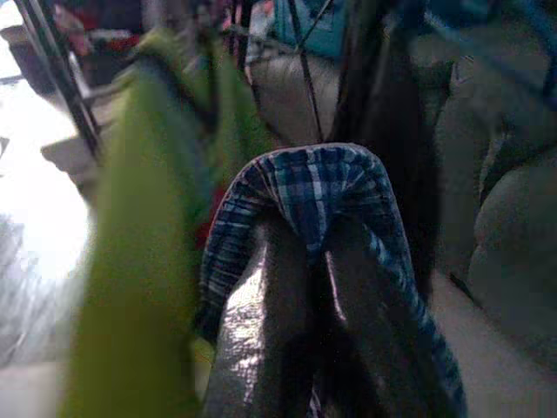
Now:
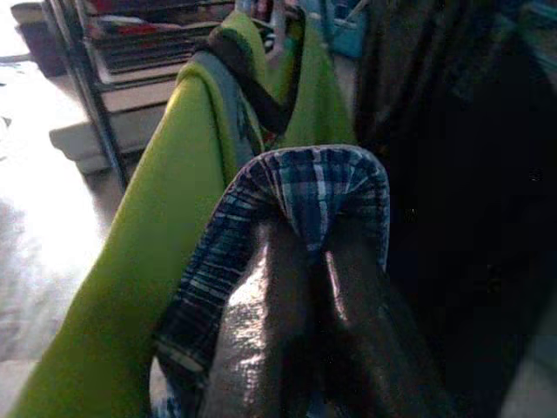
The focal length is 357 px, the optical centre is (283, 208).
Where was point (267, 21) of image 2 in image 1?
[175, 36]
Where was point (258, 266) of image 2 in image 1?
on the gripper
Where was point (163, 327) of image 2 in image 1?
on the gripper
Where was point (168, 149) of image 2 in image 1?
moved
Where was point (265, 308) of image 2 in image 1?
on the gripper
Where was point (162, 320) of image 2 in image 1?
on the gripper
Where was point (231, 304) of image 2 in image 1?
on the gripper
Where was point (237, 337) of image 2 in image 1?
on the gripper
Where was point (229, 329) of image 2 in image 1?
on the gripper
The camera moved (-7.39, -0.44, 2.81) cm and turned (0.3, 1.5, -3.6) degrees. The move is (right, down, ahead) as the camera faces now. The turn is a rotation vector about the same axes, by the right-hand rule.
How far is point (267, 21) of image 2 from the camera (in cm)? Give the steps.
In image 1: (175, 36)
Lens distortion: small
Without the rotation = (175, 36) rotated by (-0.3, -1.5, 3.6) degrees = (176, 30)
Parallax in x = 176 - 267 = -91 px
Pixels from centre = 176 - 283 = -107 px
Depth = (focal length * move right - pixels from centre * move ahead) / parallax = (357 * (-7.39) - (-107) * 2.81) / (-91) = (-2638.23 - (-300.67)) / (-91) = -2337.56 / (-91) = 25.7 cm
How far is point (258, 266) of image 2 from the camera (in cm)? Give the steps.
In image 1: it moves with the camera, so can't triangulate
Estimated depth ≈ 7.0 cm
